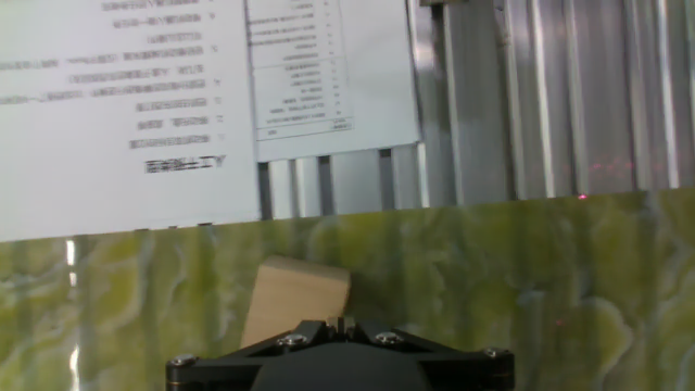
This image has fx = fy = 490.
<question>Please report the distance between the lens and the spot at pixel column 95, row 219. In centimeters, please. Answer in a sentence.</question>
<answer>I'd say 31.4 cm.</answer>
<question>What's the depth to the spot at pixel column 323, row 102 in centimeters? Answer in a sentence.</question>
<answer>The depth is 31.6 cm.</answer>
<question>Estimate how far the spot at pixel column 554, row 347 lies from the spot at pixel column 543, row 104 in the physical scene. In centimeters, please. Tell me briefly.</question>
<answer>Approximately 15.5 cm.</answer>
